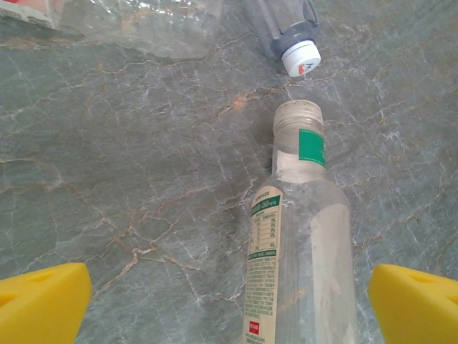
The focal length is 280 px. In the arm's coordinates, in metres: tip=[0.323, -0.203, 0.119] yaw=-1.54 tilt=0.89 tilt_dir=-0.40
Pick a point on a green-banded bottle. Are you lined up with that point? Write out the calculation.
Green-banded bottle: pixel (300, 236)
Spot straight below the gripper: (158, 274)
Offset right in the picture ≈ 0.073 m
Offset up in the picture ≈ 0.021 m
Picture right, in the arm's axes = (cos(yaw), sin(yaw)) = (cos(-1.54), sin(-1.54)) = (0.031, -1.000)
Picture up, in the arm's axes = (-sin(yaw), cos(yaw)) = (1.000, 0.031)
Move = offset right × picture right + offset up × picture up = 0.073 × (0.031, -1.000) + 0.021 × (1.000, 0.031) = (0.023, -0.072) m
Goal = tip + move = (0.323, -0.203) + (0.023, -0.072) = (0.346, -0.275) m
Distance to move = √(0.023² + (-0.072)²) = 0.076 m
Lined up (within 0.02 m)? 0.076 ≥ 0.02, so no
